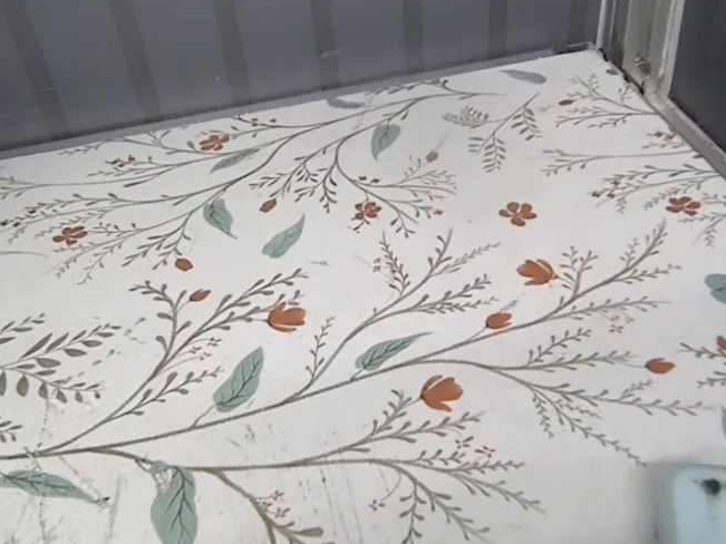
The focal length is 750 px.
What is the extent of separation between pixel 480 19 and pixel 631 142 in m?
0.15

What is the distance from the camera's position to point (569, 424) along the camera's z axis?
0.834 ft

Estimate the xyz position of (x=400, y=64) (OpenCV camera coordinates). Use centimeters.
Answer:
(2.5, -12.5, 49.1)

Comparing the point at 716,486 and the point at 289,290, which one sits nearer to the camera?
the point at 716,486

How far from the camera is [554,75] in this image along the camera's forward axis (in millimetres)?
438

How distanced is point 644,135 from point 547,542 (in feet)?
0.76

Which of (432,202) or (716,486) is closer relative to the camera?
(716,486)

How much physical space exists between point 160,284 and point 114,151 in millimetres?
121

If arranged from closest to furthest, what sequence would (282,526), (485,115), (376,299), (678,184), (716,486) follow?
(716,486) → (282,526) → (376,299) → (678,184) → (485,115)

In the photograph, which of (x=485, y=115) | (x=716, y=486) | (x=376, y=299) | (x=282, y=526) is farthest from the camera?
(x=485, y=115)

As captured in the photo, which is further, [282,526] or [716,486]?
[282,526]

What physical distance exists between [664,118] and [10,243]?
0.33 metres

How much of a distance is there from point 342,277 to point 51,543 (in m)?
0.15

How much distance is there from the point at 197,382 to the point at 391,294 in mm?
85

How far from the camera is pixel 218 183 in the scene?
1.268 feet

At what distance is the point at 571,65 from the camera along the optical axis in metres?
0.45

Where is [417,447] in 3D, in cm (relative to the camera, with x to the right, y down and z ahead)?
(1.9, 5.6, 25.4)

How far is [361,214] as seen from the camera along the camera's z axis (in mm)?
355

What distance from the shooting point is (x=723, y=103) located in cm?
43.7

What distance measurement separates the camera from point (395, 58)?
48.7 centimetres

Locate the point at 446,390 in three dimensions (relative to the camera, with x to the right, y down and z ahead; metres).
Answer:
(0.031, 0.041, 0.270)

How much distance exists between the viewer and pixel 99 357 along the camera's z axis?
301 mm

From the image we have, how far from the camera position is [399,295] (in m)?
0.31
